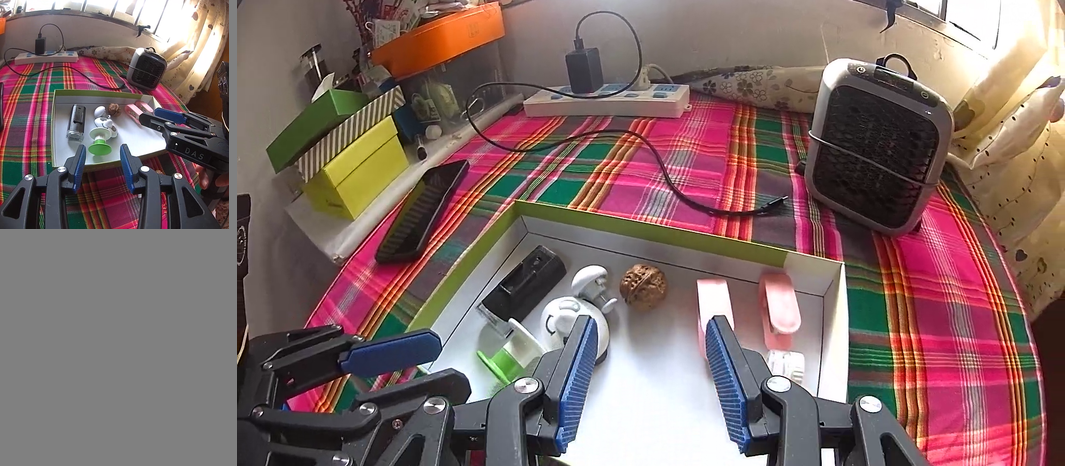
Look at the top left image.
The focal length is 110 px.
- How much distance separates the camera from the black lighter-like case located at (76, 124)?
(A) 6.8 inches (B) 3.4 inches (C) 13.6 inches
- (A)
- Any idea how wide the black lighter-like case located at (76, 124) is?
(A) 1.8 inches (B) 1.0 inches
- (B)
- how far away is the walnut located at (114, 109) from the small heater located at (146, 68)
(A) 8.1 inches (B) 14.2 inches (C) 24.8 inches
- (A)
